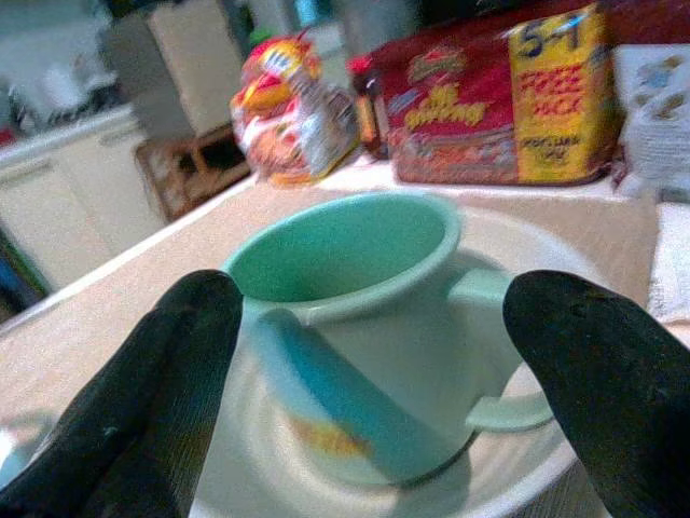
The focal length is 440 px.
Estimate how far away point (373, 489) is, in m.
0.16
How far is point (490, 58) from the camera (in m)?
0.30
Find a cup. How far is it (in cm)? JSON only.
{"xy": [372, 324], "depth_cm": 11.2}
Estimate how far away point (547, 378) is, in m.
0.09
